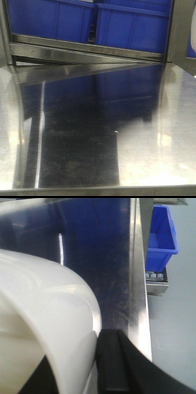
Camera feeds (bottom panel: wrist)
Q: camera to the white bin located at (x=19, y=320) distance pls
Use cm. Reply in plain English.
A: In camera coordinates, the white bin located at (x=19, y=320) has a depth of 16.2 centimeters.
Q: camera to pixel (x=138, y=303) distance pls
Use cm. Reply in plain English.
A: In camera coordinates, pixel (x=138, y=303) has a depth of 34.9 centimeters.
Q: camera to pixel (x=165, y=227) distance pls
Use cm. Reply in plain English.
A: In camera coordinates, pixel (x=165, y=227) has a depth of 119.0 centimeters.
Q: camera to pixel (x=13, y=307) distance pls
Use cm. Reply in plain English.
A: In camera coordinates, pixel (x=13, y=307) has a depth of 16.3 centimeters.
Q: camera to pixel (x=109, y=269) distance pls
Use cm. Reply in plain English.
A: In camera coordinates, pixel (x=109, y=269) has a depth of 39.4 centimeters.
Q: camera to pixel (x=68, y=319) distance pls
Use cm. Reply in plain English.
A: In camera coordinates, pixel (x=68, y=319) has a depth of 8.9 centimeters.
